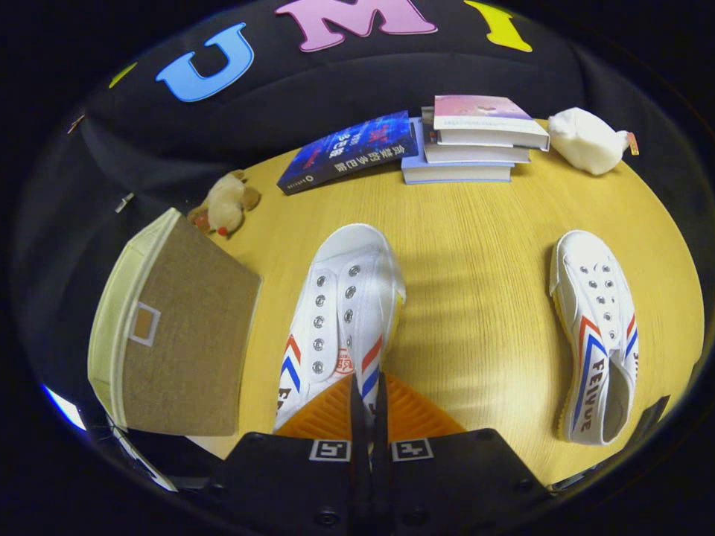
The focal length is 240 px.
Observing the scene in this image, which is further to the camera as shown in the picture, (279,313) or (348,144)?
(348,144)

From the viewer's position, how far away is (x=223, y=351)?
0.789ft

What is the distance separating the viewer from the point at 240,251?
0.410m

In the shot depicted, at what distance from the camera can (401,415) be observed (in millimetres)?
89

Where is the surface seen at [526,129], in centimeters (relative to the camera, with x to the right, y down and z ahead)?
(21.9, -21.8, 21.4)

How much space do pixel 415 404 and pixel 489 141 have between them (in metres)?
0.347

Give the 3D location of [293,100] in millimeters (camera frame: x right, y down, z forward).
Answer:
(-193, -554, 522)

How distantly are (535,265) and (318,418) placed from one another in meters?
0.251

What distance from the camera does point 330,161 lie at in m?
0.377

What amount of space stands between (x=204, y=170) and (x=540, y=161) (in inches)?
41.17

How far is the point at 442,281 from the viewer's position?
0.244m

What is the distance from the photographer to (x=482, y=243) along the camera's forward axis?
0.251m

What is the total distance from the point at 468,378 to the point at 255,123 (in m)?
0.863

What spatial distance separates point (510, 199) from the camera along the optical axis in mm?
271

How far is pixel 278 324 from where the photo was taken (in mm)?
289

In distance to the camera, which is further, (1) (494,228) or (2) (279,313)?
(2) (279,313)

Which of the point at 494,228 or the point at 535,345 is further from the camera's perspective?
the point at 494,228

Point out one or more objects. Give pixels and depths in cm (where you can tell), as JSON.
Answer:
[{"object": "closed beige fabric storage box", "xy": [179, 343], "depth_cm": 18.6}, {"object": "matching shoe", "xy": [596, 335]}]
